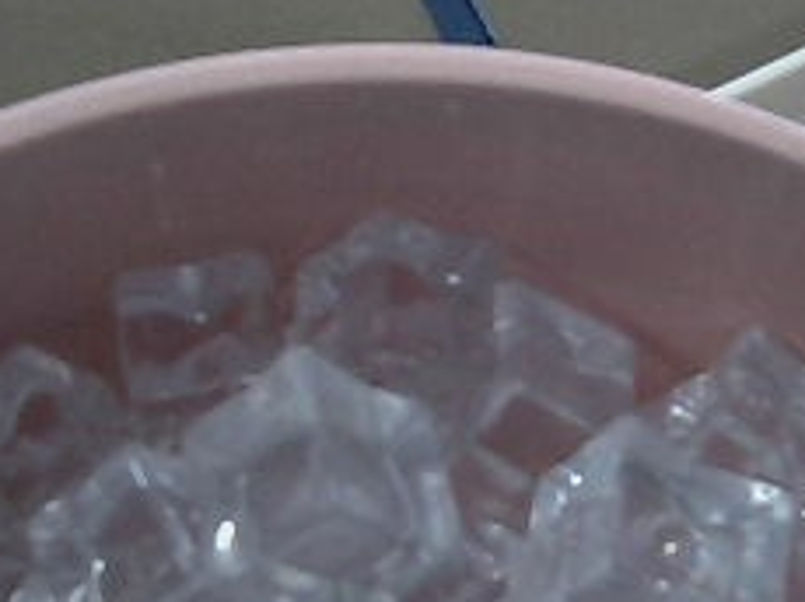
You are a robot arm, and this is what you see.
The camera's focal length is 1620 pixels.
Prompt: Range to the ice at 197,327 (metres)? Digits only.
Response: 0.188

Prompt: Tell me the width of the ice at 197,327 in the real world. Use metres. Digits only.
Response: 0.018

